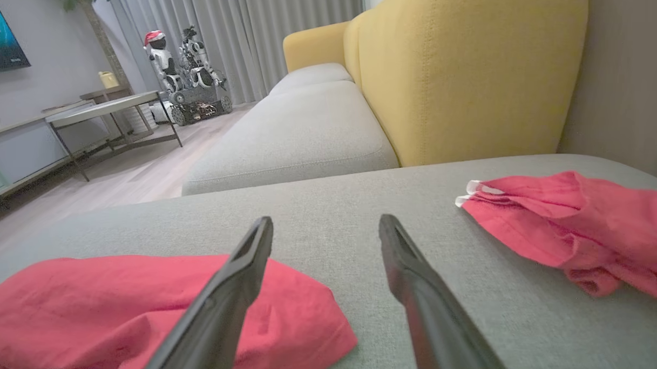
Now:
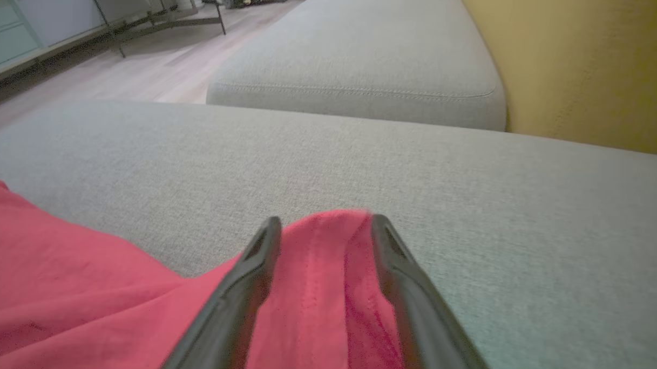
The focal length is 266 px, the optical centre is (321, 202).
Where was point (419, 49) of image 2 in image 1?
[329, 133]
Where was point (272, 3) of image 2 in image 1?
[219, 115]
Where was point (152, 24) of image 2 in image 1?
[111, 149]
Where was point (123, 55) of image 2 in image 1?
[87, 179]
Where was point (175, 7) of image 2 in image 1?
[131, 132]
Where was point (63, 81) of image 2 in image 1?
[29, 212]
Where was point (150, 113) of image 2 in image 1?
[148, 207]
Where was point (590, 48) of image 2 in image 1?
[418, 112]
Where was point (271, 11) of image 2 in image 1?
[220, 122]
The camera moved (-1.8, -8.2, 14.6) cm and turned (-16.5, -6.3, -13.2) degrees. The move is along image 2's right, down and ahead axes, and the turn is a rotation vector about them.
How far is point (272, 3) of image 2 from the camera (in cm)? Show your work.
In image 1: (219, 115)
Lens distortion: small
Without the rotation = (219, 115) rotated by (16.5, 6.3, 13.2) degrees = (272, 2)
Shift in y = 2 - 3 = -1 px, too small to triangulate
Depth by eye ≈ 273.0 cm
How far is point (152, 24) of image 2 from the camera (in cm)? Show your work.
In image 1: (111, 149)
Lens distortion: too large to triangulate
Depth by eye ≈ 233.5 cm
